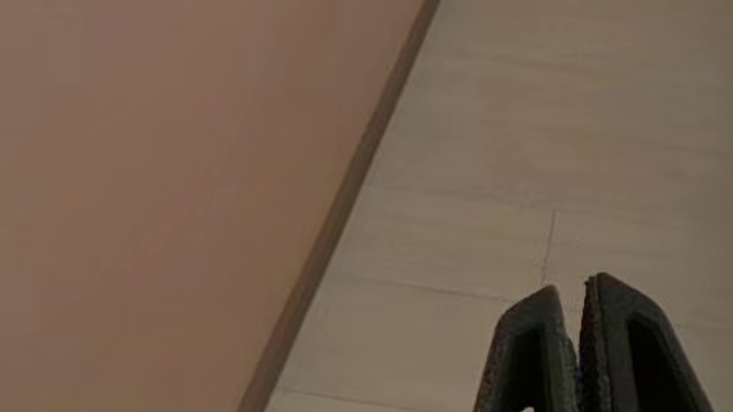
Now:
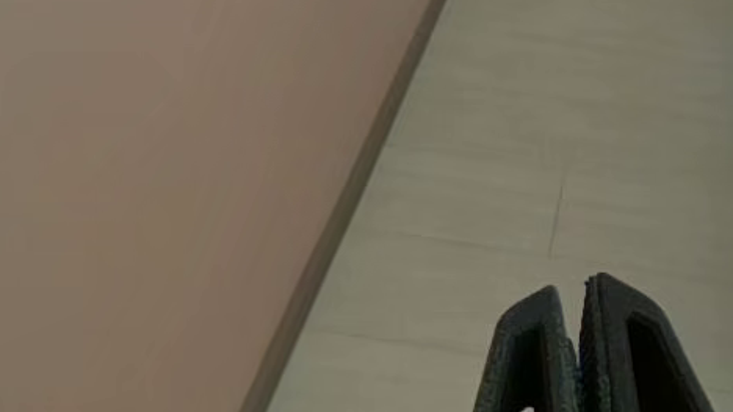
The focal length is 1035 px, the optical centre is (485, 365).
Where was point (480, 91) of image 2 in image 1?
[466, 122]
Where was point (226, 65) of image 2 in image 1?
[179, 126]
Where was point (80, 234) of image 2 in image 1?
[1, 340]
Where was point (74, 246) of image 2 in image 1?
out of view
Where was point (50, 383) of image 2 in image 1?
out of view
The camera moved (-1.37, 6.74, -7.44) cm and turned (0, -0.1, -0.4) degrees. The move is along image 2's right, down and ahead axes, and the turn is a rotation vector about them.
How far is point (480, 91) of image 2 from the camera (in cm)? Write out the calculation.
Same point in image 1: (466, 122)
Lens distortion: small
Without the rotation = (466, 122) rotated by (0, 0.1, 0.4) degrees = (470, 122)
Disparity in y = 122 - 91 = 31 px
Pixels from centre = 122 - 365 = -243 px
Depth = (focal length × move down - pixels from centre × move ahead) / disparity = (1035 × 6.74 - (-243) × (-7.44)) / 31 = (6975.9 - 1807.92) / 31 = 5167.98 / 31 = 166.7 cm
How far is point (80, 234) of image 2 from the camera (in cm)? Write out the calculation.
Same point in image 1: (1, 340)
Lens distortion: small
Without the rotation = (1, 340) rotated by (0, 0.1, 0.4) degrees = (3, 337)
Disparity in y = 337 - 234 = 103 px
Pixels from centre = 337 - 365 = -28 px
Depth = (focal length × move down - pixels from centre × move ahead) / disparity = (1035 × 6.74 - (-28) × (-7.44)) / 103 = (6975.9 - 208.32) / 103 = 6767.58 / 103 = 65.7 cm
